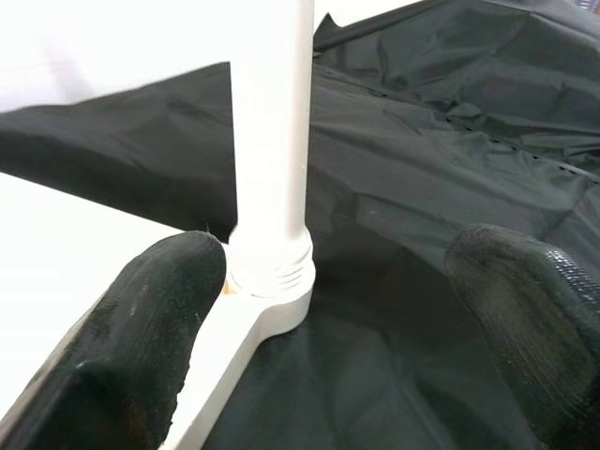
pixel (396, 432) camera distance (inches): 8.2
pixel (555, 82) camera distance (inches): 23.5
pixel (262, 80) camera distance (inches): 6.5
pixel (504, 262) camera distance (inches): 3.1
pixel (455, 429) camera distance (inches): 8.3
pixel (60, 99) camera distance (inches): 19.5
